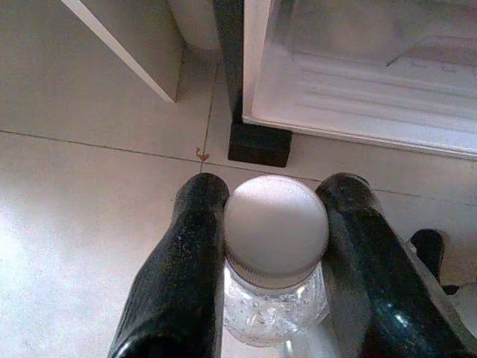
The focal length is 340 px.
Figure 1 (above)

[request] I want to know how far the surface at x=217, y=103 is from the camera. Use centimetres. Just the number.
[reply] 66.0
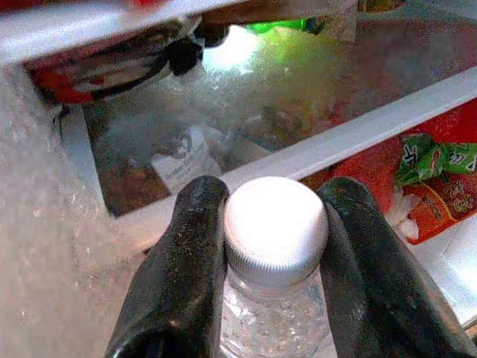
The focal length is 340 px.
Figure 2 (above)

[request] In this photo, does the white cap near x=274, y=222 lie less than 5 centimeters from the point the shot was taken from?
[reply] no
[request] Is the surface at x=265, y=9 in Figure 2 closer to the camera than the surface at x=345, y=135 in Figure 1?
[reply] yes
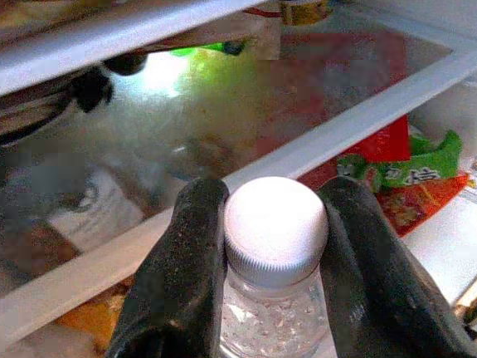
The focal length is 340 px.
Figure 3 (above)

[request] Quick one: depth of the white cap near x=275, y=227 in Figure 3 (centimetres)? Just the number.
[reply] 8.1
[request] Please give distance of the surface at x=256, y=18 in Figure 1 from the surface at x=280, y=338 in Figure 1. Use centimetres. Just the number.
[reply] 20.7
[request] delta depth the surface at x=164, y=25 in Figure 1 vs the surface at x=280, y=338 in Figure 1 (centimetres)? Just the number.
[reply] 38.9
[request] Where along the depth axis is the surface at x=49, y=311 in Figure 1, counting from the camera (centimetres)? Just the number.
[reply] 66.3
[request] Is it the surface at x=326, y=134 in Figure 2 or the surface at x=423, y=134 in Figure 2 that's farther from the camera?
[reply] surface at x=423, y=134 in Figure 2
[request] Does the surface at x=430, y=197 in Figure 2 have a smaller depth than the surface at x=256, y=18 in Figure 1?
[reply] no
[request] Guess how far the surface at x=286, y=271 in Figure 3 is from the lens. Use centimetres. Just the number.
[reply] 7.8
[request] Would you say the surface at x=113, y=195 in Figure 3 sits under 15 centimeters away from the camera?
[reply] no
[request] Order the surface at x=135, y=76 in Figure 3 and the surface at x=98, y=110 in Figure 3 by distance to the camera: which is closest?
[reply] surface at x=98, y=110 in Figure 3
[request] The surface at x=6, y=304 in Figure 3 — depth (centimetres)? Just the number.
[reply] 23.5
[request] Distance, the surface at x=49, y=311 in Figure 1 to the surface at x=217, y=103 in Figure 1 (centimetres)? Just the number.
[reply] 52.0
